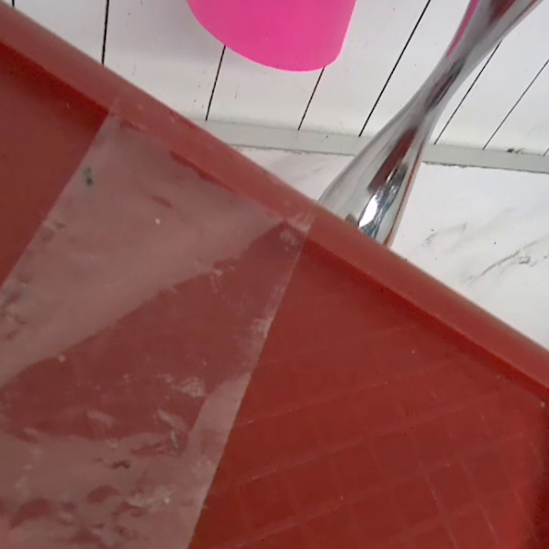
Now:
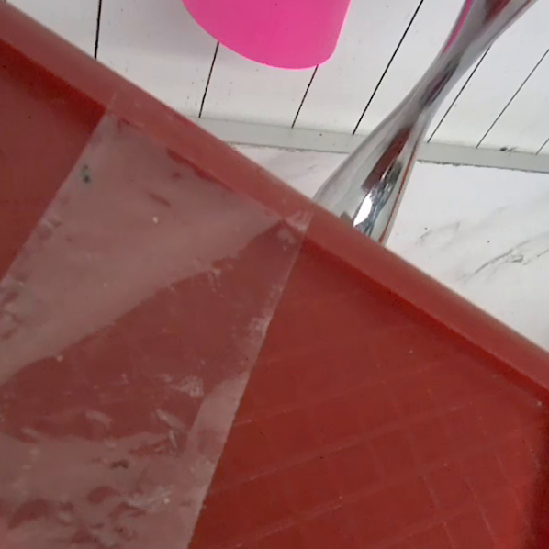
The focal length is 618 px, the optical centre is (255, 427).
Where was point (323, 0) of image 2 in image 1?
[329, 3]
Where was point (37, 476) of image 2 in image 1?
[41, 475]
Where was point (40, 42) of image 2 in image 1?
[46, 46]
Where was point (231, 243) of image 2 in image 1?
[235, 245]
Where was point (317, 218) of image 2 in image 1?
[319, 220]
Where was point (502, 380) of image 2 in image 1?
[505, 381]
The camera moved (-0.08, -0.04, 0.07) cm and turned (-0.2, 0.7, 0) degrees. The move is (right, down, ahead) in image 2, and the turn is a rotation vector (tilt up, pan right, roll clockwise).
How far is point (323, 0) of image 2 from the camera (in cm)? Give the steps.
Match in image 1: (329, 3)
Lens distortion: small, but non-square pixels can throw off triangulation
Depth ≈ 30.4 cm
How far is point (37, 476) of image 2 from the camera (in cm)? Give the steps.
Match in image 1: (41, 475)
Lens distortion: small
With the camera's turn undone = (41, 475) rotated by (0.2, -0.7, 0) degrees = (33, 473)
Parallax in x = 33 - 37 = -4 px, too small to triangulate
Depth ≈ 10.4 cm
